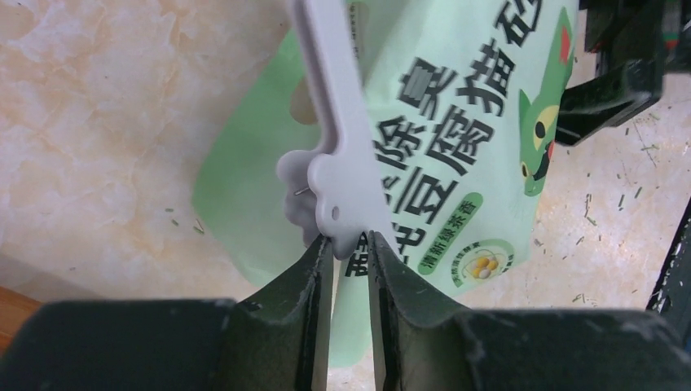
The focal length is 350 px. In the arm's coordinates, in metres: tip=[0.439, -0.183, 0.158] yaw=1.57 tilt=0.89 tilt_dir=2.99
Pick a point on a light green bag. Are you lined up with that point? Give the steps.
Light green bag: at (466, 60)
Going straight down, the gripper lands at: (351, 241)
Error right in the picture ~ 0.050 m
Error up in the picture ~ 0.077 m
Picture right, in the arm's axes = (cos(yaw), sin(yaw)) = (cos(1.57), sin(1.57)) = (0.001, 1.000)
Picture up, in the arm's axes = (-sin(yaw), cos(yaw)) = (-1.000, 0.001)
Move = error right * picture right + error up * picture up = 0.050 * (0.001, 1.000) + 0.077 * (-1.000, 0.001) = (-0.077, 0.050) m
New position = tip + move = (0.439, -0.183) + (-0.077, 0.050) = (0.362, -0.133) m
Distance to move = sqrt((-0.077)**2 + 0.050**2) = 0.092 m
Lined up (within 0.02 m)? 0.092 >= 0.02, so no
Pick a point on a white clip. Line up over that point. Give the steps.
White clip: at (334, 205)
Going straight down, the gripper lands at: (351, 241)
Error right in the picture ~ -0.008 m
Error up in the picture ~ 0.015 m
Picture right, in the arm's axes = (cos(yaw), sin(yaw)) = (cos(1.57), sin(1.57)) = (0.001, 1.000)
Picture up, in the arm's axes = (-sin(yaw), cos(yaw)) = (-1.000, 0.001)
Move = error right * picture right + error up * picture up = -0.008 * (0.001, 1.000) + 0.015 * (-1.000, 0.001) = (-0.015, -0.008) m
New position = tip + move = (0.439, -0.183) + (-0.015, -0.008) = (0.424, -0.191) m
Distance to move = sqrt((-0.015)**2 + (-0.008)**2) = 0.017 m
Lined up before the move (within 0.02 m)? 0.017 < 0.02, so yes
